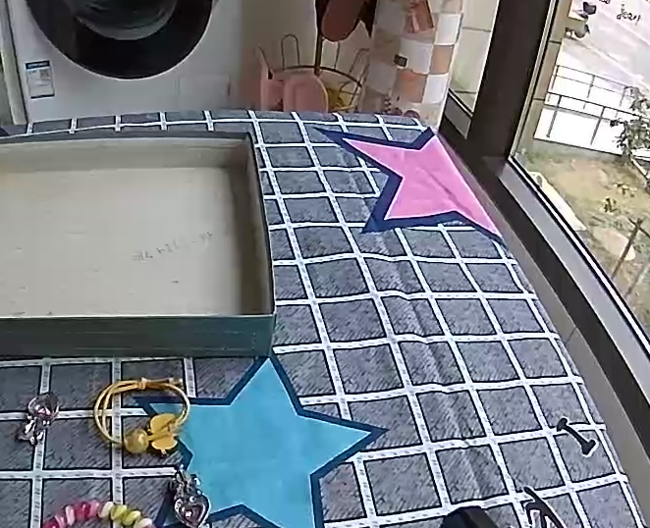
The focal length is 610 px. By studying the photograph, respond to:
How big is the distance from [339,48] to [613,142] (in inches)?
29.88

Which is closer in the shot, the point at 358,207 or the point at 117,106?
the point at 358,207

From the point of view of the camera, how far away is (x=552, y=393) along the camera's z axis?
0.377 metres

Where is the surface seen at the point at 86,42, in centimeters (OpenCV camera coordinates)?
(-54.8, -55.8, 132.8)

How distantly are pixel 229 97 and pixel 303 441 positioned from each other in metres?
1.435

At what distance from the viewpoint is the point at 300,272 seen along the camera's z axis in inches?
16.69

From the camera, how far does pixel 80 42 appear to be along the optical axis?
4.358 feet

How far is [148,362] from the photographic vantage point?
1.128 ft

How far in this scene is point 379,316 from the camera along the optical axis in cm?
39.8

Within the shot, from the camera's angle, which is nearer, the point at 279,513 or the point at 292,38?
the point at 279,513

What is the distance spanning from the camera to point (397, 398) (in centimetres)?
35.2

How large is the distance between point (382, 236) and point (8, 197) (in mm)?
301

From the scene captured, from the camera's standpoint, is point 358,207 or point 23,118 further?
point 23,118

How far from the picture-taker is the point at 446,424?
13.51 inches

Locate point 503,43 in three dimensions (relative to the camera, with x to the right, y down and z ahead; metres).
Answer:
(0.404, -0.476, 1.217)

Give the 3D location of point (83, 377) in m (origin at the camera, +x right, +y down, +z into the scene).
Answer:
(-0.140, 0.066, 0.328)

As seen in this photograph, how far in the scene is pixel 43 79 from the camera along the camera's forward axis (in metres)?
1.409

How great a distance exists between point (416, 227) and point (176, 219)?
0.190 metres

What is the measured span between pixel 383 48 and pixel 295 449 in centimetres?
100.1

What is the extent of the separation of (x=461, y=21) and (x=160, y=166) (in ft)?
3.129

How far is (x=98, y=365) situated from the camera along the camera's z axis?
33.6 centimetres

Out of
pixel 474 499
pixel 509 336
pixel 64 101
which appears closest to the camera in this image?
pixel 474 499

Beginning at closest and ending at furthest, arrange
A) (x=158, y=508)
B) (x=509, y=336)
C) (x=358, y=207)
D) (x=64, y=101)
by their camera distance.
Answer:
(x=158, y=508) < (x=509, y=336) < (x=358, y=207) < (x=64, y=101)
